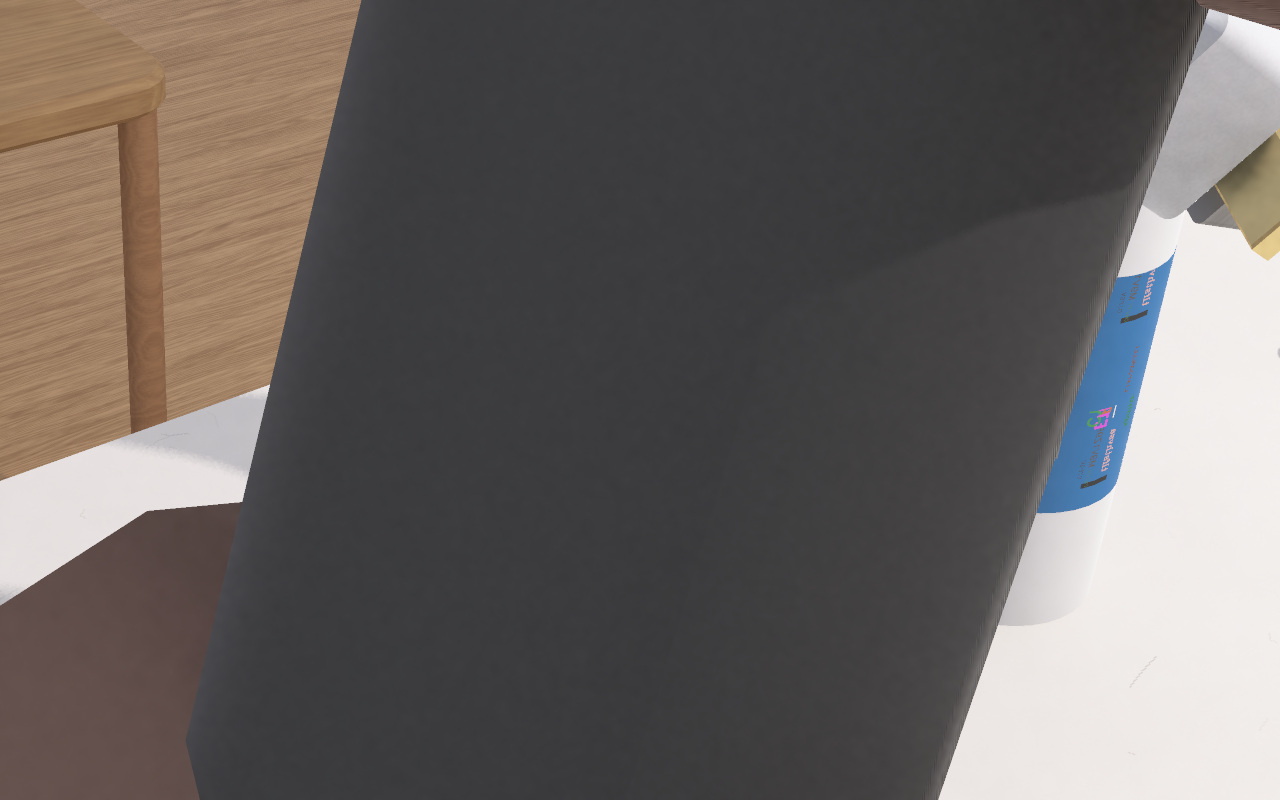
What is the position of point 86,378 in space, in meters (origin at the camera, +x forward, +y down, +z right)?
(2.055, -0.020, -0.518)

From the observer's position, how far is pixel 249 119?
2.54 m

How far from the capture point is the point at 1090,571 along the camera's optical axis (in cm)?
63.6

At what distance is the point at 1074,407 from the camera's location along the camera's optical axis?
59.0 cm

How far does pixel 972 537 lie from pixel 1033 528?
428 millimetres

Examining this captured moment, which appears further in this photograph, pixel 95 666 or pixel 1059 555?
pixel 1059 555

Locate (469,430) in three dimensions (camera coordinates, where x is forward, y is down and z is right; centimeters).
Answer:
(18.0, 0.3, -1.4)

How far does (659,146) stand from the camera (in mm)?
171

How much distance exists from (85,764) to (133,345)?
1.50m

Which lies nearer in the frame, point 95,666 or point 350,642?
point 350,642

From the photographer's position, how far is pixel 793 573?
18.1 centimetres

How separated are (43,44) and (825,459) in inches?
58.88

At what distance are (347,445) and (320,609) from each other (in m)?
0.01

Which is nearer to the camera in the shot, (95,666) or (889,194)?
(889,194)

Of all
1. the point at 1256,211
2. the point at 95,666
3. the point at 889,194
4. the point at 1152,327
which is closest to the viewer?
the point at 889,194

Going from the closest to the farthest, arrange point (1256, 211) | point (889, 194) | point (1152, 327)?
point (889, 194) < point (1256, 211) < point (1152, 327)

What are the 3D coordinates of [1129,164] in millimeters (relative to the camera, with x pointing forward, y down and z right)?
(186, -20, 41)

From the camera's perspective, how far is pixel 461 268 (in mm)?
179

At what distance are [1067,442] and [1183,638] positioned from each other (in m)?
0.08

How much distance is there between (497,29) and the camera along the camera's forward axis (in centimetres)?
17.5

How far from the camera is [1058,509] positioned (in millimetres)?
608

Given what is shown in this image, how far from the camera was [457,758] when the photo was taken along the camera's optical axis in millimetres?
185
